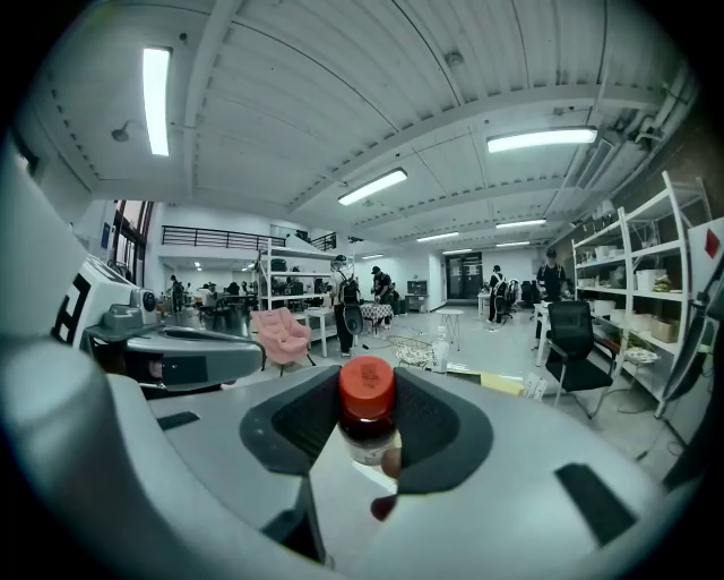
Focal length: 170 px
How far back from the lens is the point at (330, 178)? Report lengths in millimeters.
approx. 2223 millimeters

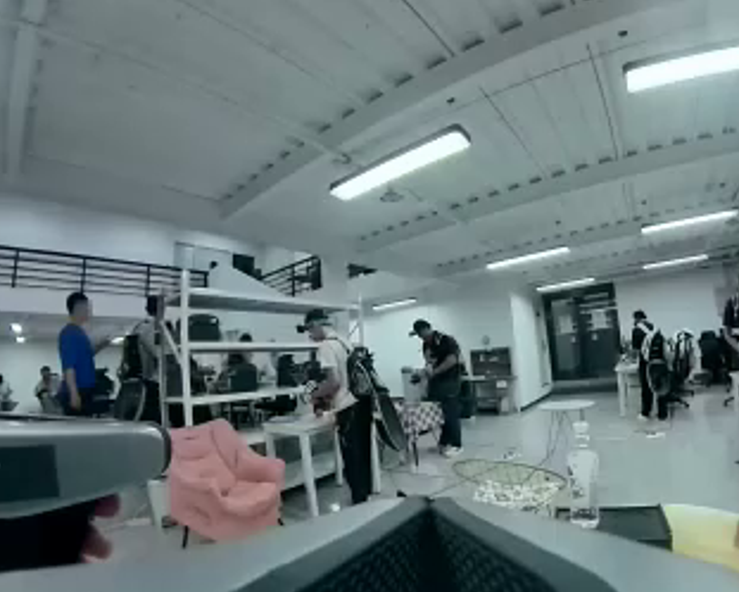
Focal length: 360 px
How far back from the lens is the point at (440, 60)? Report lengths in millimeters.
approx. 1967 millimeters

